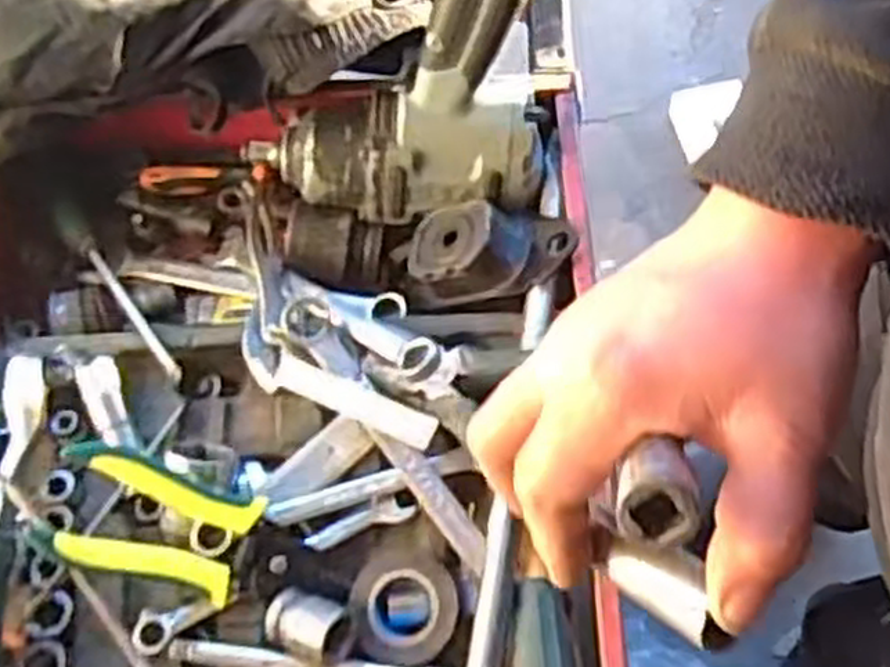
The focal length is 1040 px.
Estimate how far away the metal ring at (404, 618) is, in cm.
55.7
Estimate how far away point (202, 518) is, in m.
0.533
